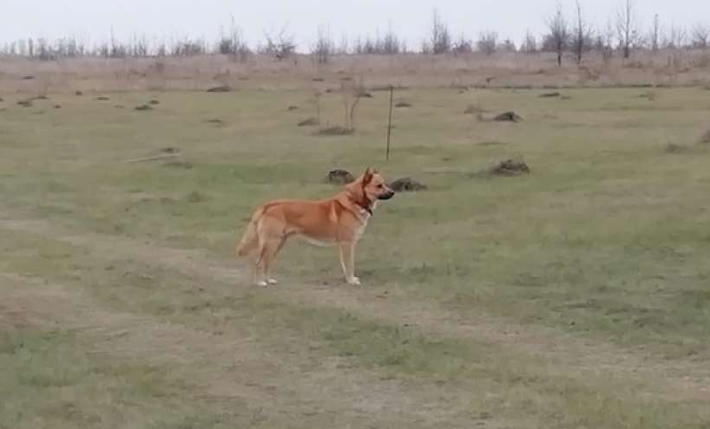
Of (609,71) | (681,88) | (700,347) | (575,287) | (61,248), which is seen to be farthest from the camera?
(609,71)

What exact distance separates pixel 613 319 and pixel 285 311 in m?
2.57

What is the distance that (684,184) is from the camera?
16904mm

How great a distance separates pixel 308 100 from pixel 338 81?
10647 mm

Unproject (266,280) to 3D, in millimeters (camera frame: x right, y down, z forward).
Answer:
(-793, 593, 11214)

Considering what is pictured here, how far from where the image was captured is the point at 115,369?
825cm

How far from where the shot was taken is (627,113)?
100 ft

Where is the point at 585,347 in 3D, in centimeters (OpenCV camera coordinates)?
(162, 94, 879)

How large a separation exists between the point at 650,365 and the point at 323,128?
18.9 metres

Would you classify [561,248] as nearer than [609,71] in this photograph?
Yes

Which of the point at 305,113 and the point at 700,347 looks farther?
the point at 305,113

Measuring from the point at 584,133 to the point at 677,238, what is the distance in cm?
1298

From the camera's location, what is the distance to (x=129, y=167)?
21.3 meters

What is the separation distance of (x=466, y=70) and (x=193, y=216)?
3852cm

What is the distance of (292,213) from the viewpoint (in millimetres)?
11249

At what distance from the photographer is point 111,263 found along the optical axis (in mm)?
12327

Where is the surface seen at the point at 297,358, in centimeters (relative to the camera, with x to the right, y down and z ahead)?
(-40, 99, 853)

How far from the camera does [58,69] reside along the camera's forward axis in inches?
2483

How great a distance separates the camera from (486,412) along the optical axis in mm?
7144

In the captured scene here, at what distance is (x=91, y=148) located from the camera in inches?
1005

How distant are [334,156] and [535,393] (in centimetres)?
1483

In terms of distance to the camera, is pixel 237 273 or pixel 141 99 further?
pixel 141 99

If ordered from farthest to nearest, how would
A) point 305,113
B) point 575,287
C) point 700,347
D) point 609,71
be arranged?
point 609,71, point 305,113, point 575,287, point 700,347
